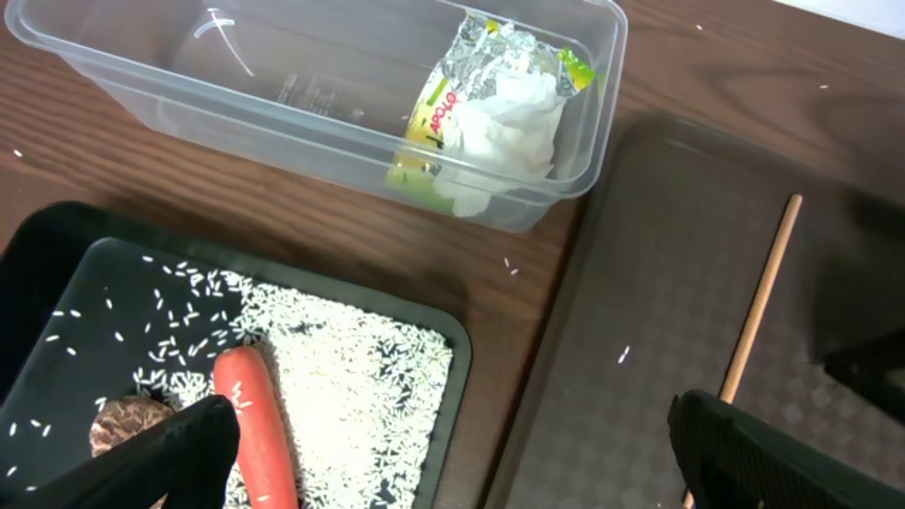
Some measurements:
**Going 54 millimeters along the direction the fingers point: short of the carrot near [243, 383] still? True or false?**
true

**Is the gap between the fingertips and the black tray near [71, 262] smaller than 700 millimeters? True or false?**
true

**How far should you strafe to line up with the carrot near [243, 383]?**
left 118 millimeters

